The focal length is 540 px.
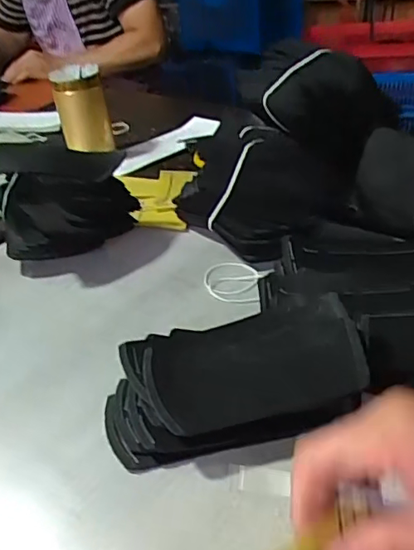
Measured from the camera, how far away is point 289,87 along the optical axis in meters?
0.576

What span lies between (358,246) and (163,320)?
18.2 centimetres

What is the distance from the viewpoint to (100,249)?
566mm

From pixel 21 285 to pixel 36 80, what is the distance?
0.894 m

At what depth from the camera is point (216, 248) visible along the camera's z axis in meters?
0.556

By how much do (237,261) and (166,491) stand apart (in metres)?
0.260

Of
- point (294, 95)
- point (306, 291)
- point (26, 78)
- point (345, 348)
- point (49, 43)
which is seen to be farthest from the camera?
point (49, 43)

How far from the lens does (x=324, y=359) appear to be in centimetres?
35.1

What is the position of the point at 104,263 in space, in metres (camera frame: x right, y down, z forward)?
(-0.107, -0.011, 0.557)

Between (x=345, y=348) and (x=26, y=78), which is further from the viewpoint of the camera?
(x=26, y=78)

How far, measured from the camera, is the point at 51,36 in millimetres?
1423

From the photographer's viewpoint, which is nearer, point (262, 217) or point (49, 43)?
point (262, 217)

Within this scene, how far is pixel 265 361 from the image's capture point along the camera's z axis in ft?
1.175

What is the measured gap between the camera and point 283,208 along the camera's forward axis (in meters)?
0.514

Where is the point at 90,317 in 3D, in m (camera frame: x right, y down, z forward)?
(-0.105, 0.039, 0.479)

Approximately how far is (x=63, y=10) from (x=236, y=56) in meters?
1.201

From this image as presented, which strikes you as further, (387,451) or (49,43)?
(49,43)

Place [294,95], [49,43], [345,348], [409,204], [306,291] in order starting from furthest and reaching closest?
1. [49,43]
2. [294,95]
3. [409,204]
4. [306,291]
5. [345,348]

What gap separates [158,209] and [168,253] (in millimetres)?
89

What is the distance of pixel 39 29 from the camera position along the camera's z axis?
4.673 ft

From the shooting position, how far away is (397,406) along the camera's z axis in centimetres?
24.5

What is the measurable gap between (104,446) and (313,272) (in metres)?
0.207

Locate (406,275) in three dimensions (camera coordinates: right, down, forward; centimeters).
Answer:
(15.4, 0.1, 42.1)
